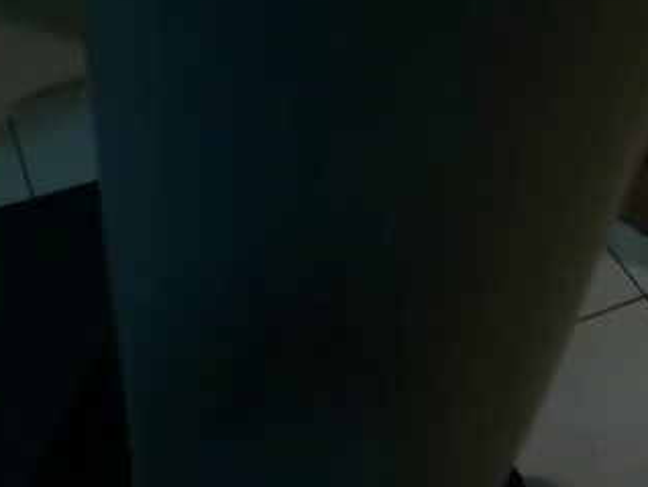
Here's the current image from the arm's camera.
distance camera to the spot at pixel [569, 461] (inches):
32.2
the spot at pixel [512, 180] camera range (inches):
2.0
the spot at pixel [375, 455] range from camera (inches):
2.4
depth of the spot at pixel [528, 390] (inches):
2.5
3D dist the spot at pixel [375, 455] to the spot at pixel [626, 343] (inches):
34.8
